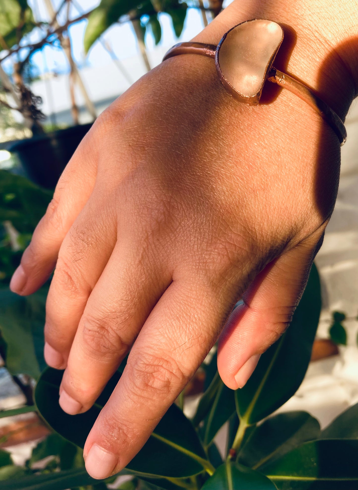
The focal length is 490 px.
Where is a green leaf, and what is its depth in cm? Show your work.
Location: (159, 443)
Edges: (35, 394), (212, 468)
Apparent size = sqrt((212 - 35)^2 + (468 - 394)^2) = 192 px
Real size: about 7.7 cm
Distance from the camera = focal length * real size / apparent size = 490 * 7.7 / 192 = 19.7 cm
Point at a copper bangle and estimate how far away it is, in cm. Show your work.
Location: (255, 67)
Edges: (179, 43), (345, 129)
Apparent size = sqrt((345 - 179)^2 + (129 - 43)^2) = 187 px
Real size: about 6.5 cm
Distance from the camera = focal length * real size / apparent size = 490 * 6.5 / 187 = 17.0 cm
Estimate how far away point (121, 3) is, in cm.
27.7
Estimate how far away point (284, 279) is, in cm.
17.8
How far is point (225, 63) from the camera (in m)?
0.173
